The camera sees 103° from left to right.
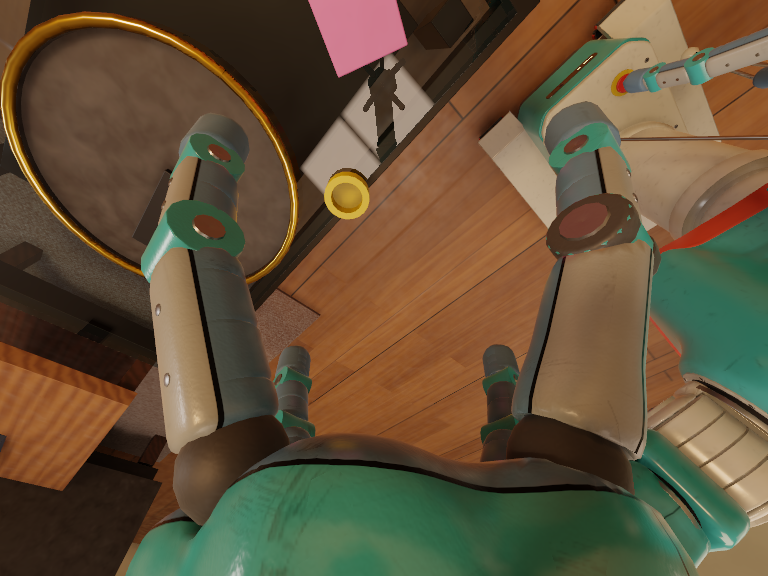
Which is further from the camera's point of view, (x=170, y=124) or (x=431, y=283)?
(x=431, y=283)

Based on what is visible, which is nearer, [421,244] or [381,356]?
[421,244]

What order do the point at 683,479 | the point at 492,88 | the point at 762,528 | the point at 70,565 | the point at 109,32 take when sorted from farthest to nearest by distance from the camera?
the point at 762,528
the point at 70,565
the point at 492,88
the point at 109,32
the point at 683,479

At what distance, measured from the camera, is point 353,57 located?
40.6cm

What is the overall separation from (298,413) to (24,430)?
1.65 meters

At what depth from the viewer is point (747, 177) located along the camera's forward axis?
46.7cm

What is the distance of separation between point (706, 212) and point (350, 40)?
603mm

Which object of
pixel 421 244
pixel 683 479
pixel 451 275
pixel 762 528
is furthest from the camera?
pixel 762 528

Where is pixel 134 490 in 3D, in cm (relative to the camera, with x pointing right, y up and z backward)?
(-129.1, -104.8, -159.3)

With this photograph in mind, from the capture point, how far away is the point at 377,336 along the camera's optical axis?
1.43 metres

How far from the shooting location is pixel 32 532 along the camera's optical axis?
1303 mm

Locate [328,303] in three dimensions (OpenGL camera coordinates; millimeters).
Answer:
(-236, -66, -1309)

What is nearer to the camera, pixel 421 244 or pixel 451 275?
pixel 421 244

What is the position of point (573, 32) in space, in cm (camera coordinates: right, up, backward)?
(47.7, 64.3, -77.4)

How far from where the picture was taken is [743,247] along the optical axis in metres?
0.39

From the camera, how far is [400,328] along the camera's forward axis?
1402 mm

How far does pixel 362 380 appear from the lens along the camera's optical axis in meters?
1.64

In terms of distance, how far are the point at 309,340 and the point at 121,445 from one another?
1.67m

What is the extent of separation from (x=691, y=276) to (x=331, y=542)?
51.9 centimetres

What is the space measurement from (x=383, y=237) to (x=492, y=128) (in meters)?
0.48

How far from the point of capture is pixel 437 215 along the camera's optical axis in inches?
42.13

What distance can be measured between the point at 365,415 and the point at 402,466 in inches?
77.19

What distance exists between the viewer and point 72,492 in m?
1.44
